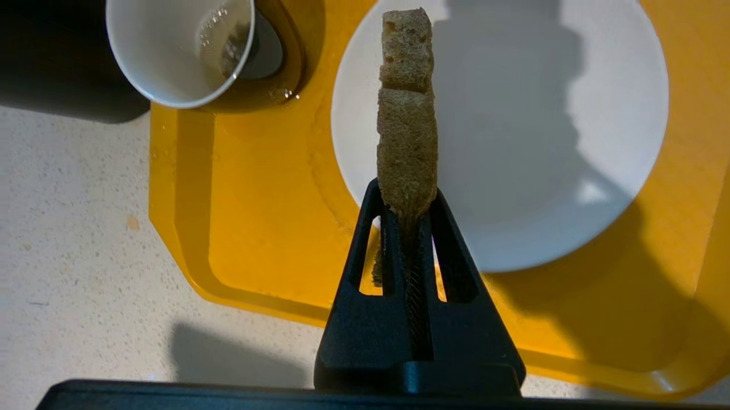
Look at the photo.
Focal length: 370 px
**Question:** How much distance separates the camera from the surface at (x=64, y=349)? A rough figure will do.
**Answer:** Depth: 372 millimeters.

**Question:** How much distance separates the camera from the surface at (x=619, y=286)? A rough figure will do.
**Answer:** Depth: 246 millimeters.

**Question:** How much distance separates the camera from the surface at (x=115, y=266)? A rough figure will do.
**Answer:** Depth: 342 millimeters.

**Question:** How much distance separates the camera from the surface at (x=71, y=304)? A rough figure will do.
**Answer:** Depth: 361 millimeters.

